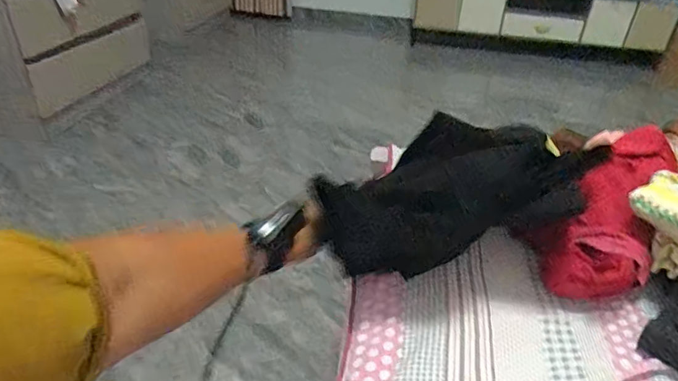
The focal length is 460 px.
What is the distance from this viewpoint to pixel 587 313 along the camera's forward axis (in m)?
0.526

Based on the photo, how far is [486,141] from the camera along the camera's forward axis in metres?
0.530

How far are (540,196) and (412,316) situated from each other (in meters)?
0.215

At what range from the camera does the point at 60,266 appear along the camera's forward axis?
29.6cm

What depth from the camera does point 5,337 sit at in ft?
0.807

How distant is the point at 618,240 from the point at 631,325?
98 mm

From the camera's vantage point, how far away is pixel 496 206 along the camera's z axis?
1.816ft

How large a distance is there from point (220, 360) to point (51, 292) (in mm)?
799

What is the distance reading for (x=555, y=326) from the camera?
51.3 centimetres

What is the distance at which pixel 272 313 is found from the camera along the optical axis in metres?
1.180

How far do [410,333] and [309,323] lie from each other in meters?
0.697

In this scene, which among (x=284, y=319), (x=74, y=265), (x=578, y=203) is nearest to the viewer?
(x=74, y=265)

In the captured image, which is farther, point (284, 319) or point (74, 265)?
point (284, 319)

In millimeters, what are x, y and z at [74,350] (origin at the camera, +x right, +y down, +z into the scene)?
(-154, 94, 290)

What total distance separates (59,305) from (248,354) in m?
0.829

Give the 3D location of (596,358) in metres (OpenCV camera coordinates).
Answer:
(0.277, 0.180, 0.481)

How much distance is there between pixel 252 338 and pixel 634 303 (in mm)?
813

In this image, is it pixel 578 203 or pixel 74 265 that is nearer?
pixel 74 265

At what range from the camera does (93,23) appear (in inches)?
17.09

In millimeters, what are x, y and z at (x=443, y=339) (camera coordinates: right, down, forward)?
(113, 159, 492)

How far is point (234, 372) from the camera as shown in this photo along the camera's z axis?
102.1 centimetres

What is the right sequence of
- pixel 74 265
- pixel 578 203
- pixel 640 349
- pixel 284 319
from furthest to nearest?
pixel 284 319 > pixel 578 203 > pixel 640 349 > pixel 74 265
